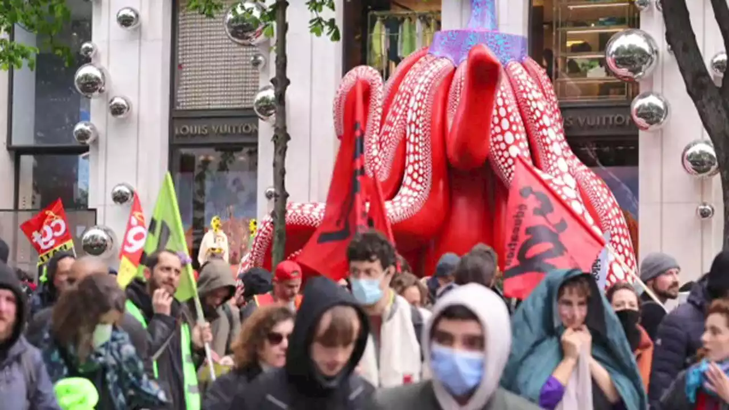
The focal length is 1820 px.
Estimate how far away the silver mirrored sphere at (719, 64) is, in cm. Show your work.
Endpoints: (721, 51), (718, 77)
Actual size ≈ 28.6 cm
Size in pixels = √((721 − 718)² + (77 − 51)²) = 26 px
Distance from the camera = focal length × actual size ÷ size in pixels = 1820 × 28.6 ÷ 26 = 2002.0 cm
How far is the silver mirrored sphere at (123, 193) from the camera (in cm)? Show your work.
Endpoints: (110, 193), (134, 193)
Actual size ≈ 30.3 cm
Size in pixels = 134 − 110 = 24 px
Distance from the camera = focal length × actual size ÷ size in pixels = 1820 × 30.3 ÷ 24 = 2297.8 cm
